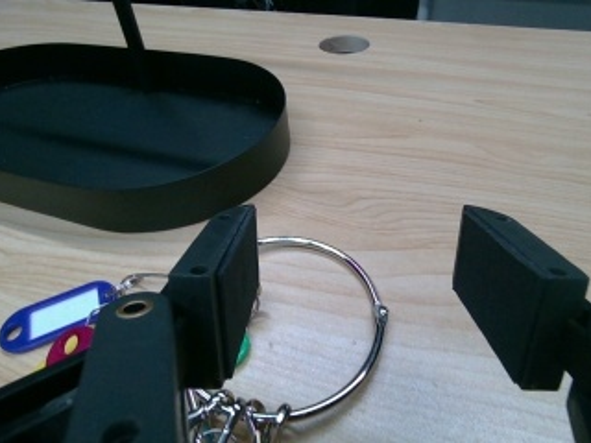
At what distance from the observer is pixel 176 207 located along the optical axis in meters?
0.208

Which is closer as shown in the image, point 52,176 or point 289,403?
point 289,403

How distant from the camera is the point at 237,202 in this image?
8.85 inches

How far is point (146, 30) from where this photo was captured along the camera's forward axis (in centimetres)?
44.5

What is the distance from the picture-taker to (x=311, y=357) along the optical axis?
0.516 ft

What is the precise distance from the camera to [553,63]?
0.328 metres

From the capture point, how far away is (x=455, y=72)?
32.5cm

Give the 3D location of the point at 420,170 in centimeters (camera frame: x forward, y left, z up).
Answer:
(23.5, -7.5, 3.0)

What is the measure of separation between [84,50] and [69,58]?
0.020 metres

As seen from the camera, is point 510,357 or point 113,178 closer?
point 510,357

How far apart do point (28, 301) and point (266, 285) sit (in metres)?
0.108

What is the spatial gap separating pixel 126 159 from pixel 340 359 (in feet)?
0.632

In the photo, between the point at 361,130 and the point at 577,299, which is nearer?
the point at 577,299

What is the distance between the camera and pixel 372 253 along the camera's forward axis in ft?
0.631

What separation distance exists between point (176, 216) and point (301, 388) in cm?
11.0

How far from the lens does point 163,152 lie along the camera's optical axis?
270mm

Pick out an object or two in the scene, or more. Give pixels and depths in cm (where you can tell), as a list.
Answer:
- large metal ring (368, 314)
- black oval tray (165, 198): 20.2 cm
- round grey cap (344, 43): 38.5 cm

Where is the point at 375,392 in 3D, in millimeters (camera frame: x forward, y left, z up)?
(144, -29, -62)
